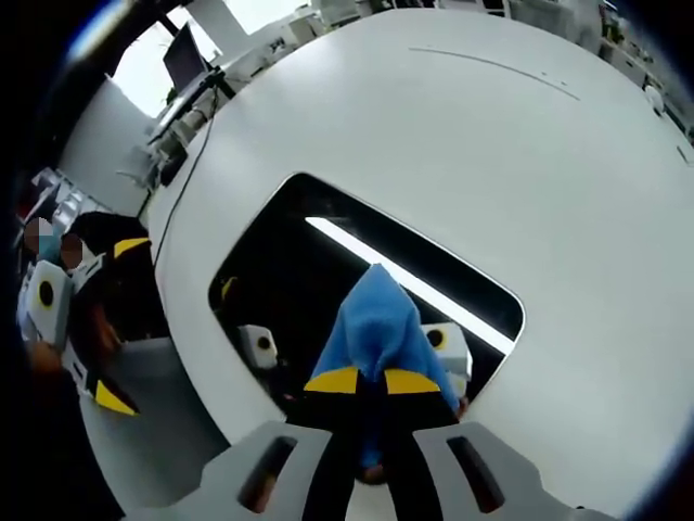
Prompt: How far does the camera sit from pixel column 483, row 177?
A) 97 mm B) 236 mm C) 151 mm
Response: C

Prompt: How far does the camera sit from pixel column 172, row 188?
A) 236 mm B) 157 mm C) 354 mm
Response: C

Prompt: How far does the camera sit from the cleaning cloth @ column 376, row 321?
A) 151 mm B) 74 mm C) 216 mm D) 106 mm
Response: D

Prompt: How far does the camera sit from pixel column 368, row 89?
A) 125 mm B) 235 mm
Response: B

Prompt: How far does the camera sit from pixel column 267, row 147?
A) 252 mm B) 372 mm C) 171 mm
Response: A

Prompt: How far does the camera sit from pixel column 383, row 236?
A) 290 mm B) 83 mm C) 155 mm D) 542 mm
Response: C

